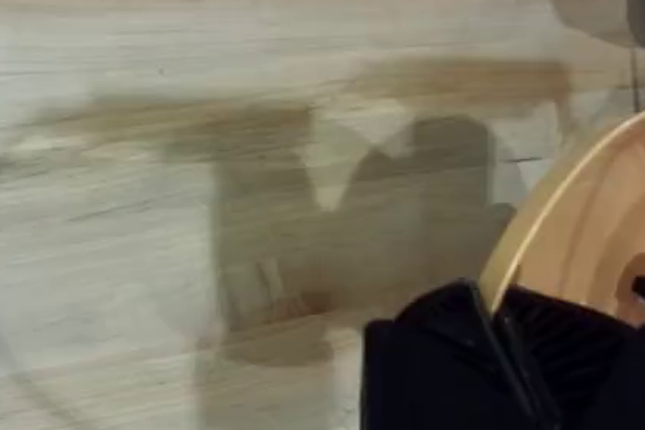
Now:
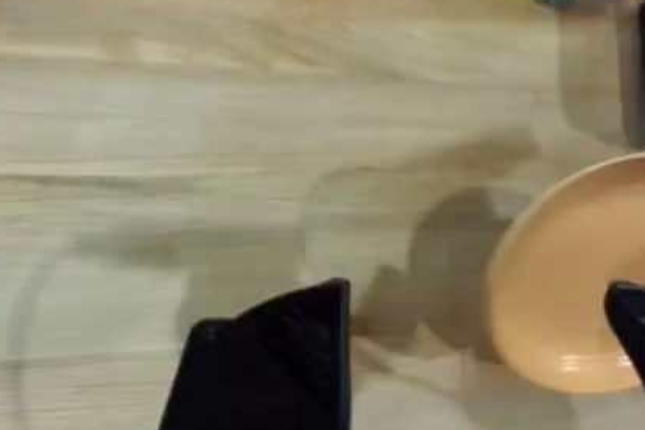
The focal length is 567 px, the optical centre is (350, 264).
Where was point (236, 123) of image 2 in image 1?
[132, 67]
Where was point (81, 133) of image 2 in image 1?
out of view
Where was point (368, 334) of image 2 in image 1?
[324, 311]
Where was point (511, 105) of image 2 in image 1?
[489, 4]
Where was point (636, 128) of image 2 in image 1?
[643, 19]
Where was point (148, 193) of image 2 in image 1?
[31, 173]
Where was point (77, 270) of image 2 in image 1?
out of view
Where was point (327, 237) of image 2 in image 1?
[269, 202]
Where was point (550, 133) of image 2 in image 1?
[538, 37]
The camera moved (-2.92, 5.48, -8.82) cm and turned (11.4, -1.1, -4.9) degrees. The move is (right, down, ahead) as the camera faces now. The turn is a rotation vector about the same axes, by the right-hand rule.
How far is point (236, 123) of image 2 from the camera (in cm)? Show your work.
Match in image 1: (132, 67)
Lens distortion: small
Without the rotation = (132, 67) rotated by (-11.4, 1.1, 4.9) degrees = (167, 171)
Shift in x = 167 − 236 = -69 px
Pixels from centre = 167 − 350 = -183 px
Depth = (focal length × move right − pixels from centre × move ahead) / shift = (567 × (-2.92) − (-183) × (-8.82)) / (-69) = (-1655.64 − 1614.06) / (-69) = -3269.7 / (-69) = 47.4 cm
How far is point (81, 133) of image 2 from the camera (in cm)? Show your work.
Match in image 1: out of view, so can't triangulate
Depth ≈ 44.0 cm
